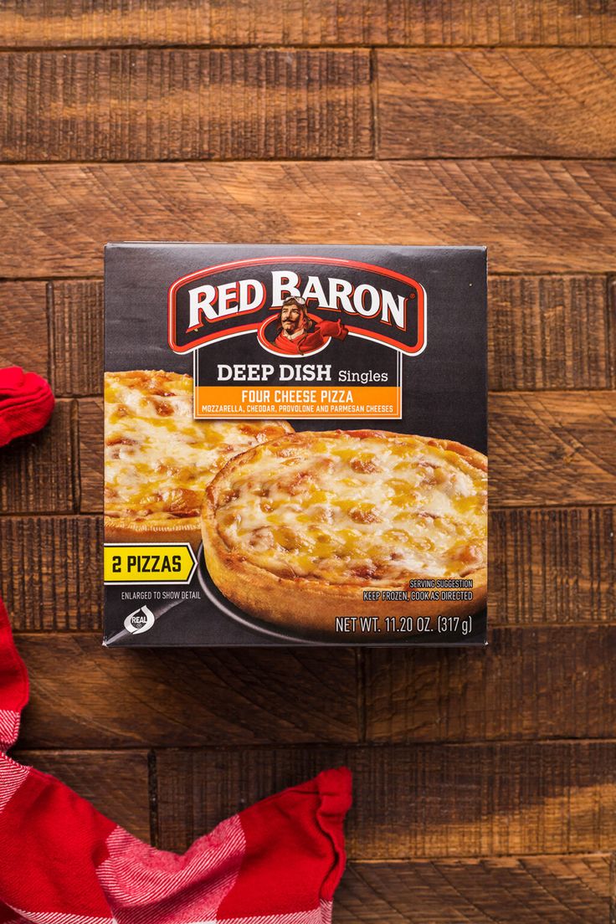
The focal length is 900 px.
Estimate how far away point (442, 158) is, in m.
0.389
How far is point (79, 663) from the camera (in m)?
0.386
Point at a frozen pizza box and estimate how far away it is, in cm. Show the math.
Location: (295, 444)
Opposite edges: (293, 245), (298, 644)
Apparent span = sqrt((298 - 293)^2 + (644 - 245)^2) = 399 px
Physical span ≈ 15.2 cm
Depth = focal length * physical span / apparent span = 900 * 15.2 / 399 = 34.3 cm
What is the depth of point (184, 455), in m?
0.341
